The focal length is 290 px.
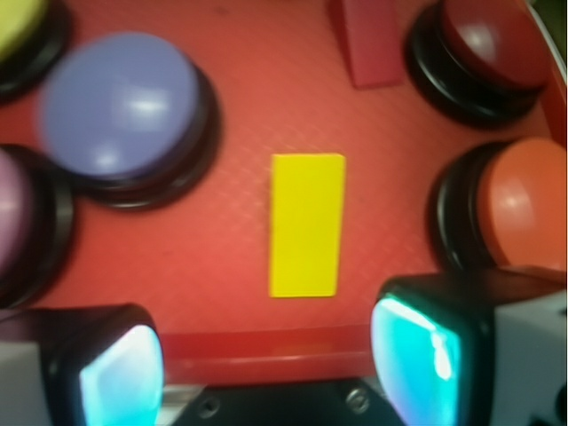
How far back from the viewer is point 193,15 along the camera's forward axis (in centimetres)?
16.9

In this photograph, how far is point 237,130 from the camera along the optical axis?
0.154 metres

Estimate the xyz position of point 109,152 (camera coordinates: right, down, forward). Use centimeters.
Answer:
(-6.5, -2.6, 11.6)

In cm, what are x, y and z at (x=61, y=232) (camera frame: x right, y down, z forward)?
(-9.7, 0.7, 13.2)

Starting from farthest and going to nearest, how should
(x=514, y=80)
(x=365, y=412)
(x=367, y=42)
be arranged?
(x=367, y=42) > (x=514, y=80) > (x=365, y=412)

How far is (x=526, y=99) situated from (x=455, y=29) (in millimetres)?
53

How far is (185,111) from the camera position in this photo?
0.121 meters

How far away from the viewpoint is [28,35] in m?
0.141

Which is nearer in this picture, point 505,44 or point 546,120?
point 505,44

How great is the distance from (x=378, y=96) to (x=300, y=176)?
0.076 meters

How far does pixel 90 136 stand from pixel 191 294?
0.081 m

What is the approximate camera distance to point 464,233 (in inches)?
4.86

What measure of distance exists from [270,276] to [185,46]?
0.454 feet

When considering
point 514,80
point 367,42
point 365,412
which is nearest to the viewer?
point 365,412

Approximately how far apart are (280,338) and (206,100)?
0.112 m

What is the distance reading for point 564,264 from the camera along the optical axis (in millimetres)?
108

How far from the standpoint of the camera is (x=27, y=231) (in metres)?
0.116

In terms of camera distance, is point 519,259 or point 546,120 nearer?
point 519,259

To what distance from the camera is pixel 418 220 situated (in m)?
0.145

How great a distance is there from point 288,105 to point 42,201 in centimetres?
12.8

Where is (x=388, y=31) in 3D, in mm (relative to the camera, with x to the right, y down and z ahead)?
(66, -104, 156)

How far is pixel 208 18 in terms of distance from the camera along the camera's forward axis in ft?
0.554
